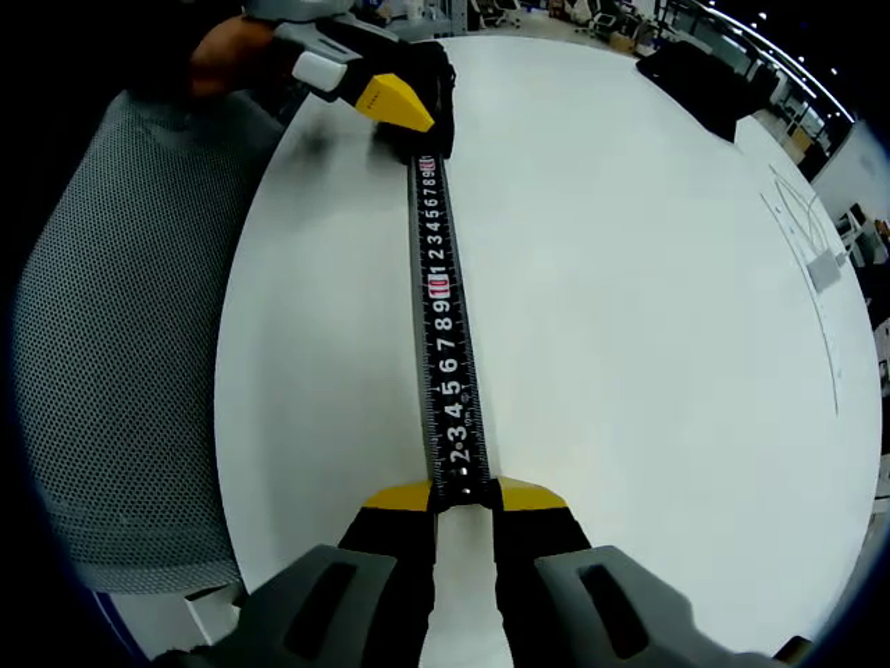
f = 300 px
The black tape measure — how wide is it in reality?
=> Close to 24 mm.
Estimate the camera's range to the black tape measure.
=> I'd say 125 mm.
